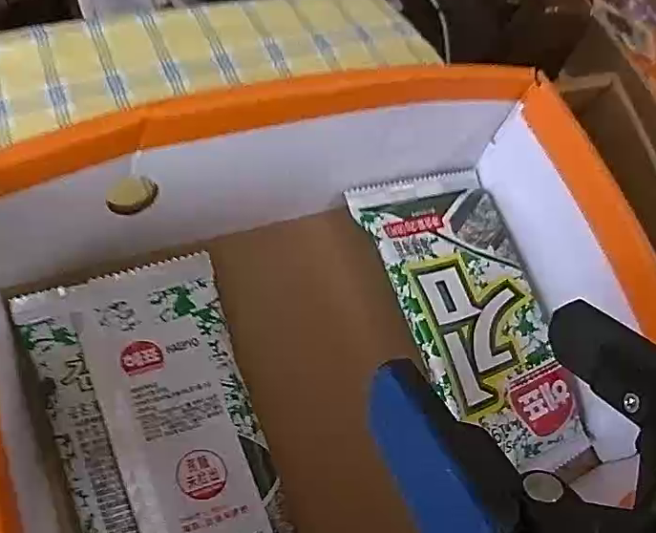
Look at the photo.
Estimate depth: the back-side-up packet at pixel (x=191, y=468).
18.8 cm.
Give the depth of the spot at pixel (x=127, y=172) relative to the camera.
19.1 cm.
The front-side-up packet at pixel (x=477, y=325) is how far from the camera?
25.0 cm.
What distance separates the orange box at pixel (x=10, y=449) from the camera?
13.2 cm.
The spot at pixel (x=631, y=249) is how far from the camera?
22.3 cm.
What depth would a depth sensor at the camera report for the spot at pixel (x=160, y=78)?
27.4 cm.
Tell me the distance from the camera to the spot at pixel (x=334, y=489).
21.6 cm.
